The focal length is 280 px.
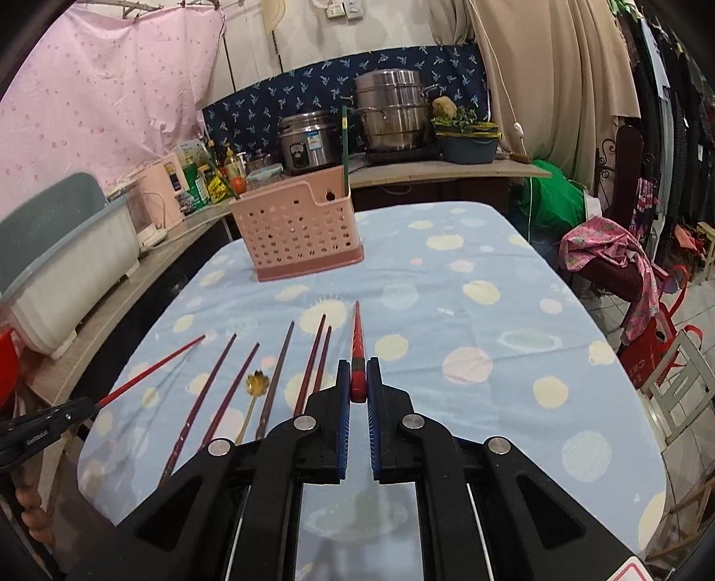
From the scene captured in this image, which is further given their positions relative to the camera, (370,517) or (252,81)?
(252,81)

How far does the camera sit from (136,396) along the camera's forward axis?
27.8 cm

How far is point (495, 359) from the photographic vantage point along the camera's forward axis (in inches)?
9.35

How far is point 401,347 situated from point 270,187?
32.5 cm

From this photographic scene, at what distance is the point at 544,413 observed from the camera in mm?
180

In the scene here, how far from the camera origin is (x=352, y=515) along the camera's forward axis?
0.155 meters

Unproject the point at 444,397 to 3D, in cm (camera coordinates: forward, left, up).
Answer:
(22.1, -7.3, -8.3)

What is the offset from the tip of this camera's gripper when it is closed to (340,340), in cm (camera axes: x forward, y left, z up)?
(17.4, 2.2, -0.8)

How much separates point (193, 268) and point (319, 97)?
0.969 m

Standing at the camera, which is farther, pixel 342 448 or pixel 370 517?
pixel 370 517

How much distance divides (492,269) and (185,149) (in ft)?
4.599

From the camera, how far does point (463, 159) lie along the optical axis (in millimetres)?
798

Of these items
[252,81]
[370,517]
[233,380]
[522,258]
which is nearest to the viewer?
[370,517]

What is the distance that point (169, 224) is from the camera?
0.739 m

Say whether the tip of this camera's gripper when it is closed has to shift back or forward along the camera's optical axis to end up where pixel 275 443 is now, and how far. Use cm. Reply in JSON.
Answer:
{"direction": "back", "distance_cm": 6.9}

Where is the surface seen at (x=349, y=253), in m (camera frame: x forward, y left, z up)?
(0.430, 0.015, 0.073)

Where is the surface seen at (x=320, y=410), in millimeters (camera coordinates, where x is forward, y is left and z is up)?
(80, 12, -34)

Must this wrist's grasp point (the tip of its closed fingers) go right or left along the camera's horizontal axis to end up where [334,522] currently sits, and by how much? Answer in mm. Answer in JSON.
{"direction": "left", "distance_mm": 19}

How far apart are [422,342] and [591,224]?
1.014 metres

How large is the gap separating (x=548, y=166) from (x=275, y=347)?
1.288 m

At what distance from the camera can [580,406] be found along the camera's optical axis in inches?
6.71

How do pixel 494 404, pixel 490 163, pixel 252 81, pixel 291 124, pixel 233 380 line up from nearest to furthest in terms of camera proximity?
pixel 494 404
pixel 233 380
pixel 490 163
pixel 291 124
pixel 252 81

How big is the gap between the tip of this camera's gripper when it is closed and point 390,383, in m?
0.127

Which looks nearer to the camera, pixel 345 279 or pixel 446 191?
pixel 345 279

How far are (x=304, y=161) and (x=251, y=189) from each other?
0.786ft

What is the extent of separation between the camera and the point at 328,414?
0.255 feet

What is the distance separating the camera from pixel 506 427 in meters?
0.183
